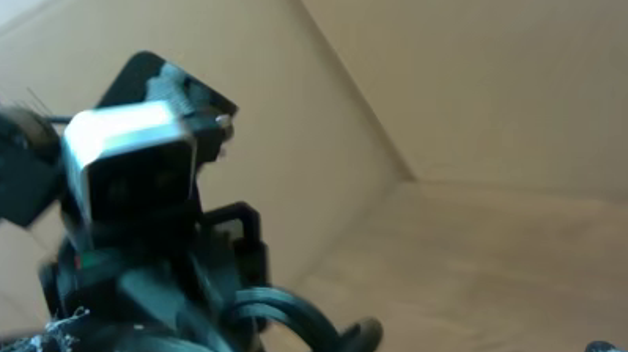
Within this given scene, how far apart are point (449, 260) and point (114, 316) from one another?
638 millimetres

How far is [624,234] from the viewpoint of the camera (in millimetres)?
587

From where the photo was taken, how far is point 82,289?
8.07 inches

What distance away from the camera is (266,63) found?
101.8 cm

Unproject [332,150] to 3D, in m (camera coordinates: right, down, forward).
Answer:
(0.041, -0.054, 1.073)

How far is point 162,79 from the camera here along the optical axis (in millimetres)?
282

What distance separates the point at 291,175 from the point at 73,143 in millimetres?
850

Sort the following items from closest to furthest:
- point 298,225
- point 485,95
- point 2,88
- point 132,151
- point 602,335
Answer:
point 132,151, point 602,335, point 485,95, point 2,88, point 298,225

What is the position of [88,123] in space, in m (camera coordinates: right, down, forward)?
(-0.083, -0.020, 0.192)

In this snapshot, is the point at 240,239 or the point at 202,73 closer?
the point at 240,239

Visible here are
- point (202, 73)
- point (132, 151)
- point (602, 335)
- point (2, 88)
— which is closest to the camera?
point (132, 151)

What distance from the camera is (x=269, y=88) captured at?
102.1cm

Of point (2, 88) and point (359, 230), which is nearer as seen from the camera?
point (2, 88)

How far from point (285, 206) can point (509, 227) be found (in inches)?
17.78

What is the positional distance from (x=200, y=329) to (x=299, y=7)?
0.93 meters

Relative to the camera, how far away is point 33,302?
842mm

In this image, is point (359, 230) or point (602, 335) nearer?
point (602, 335)

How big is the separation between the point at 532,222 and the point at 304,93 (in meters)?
0.52

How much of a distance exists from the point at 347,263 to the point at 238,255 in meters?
0.74

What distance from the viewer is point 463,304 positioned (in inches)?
26.45

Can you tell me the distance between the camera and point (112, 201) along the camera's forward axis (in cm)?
20.2

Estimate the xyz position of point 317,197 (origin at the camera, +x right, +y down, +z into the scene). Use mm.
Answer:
(8, 44, 1062)

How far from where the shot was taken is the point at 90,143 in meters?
0.19
